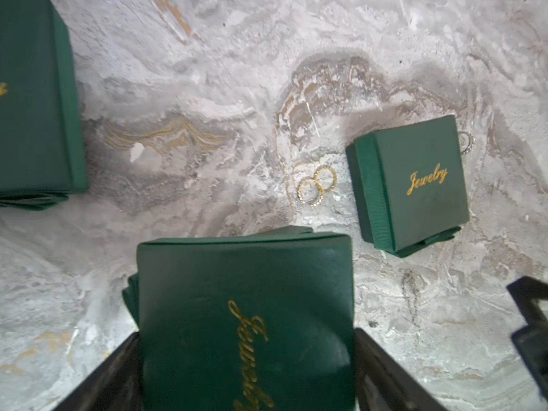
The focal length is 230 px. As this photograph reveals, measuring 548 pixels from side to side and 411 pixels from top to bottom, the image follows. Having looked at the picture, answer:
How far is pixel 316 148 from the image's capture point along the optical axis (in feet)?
0.634

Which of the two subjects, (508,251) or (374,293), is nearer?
(374,293)

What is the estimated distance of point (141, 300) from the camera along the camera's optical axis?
0.252 ft

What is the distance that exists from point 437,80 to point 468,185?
0.347 ft

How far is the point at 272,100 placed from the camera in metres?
0.178

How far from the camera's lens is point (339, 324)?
84mm

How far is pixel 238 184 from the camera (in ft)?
0.548

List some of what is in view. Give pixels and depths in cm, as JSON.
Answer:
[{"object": "green lid", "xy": [246, 285], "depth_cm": 7.9}]

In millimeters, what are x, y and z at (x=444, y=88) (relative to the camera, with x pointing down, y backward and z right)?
(-109, -252, 167)

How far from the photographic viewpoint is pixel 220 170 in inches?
6.37

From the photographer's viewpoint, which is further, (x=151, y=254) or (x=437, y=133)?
(x=437, y=133)

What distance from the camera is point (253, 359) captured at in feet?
0.260

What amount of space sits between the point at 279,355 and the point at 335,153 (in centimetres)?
15.7

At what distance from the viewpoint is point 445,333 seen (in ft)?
0.832

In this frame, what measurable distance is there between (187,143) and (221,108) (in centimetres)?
3.4

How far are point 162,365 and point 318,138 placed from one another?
174 millimetres

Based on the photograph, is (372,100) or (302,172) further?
(372,100)

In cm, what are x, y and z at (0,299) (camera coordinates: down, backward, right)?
(5.0, -11.2, -15.4)
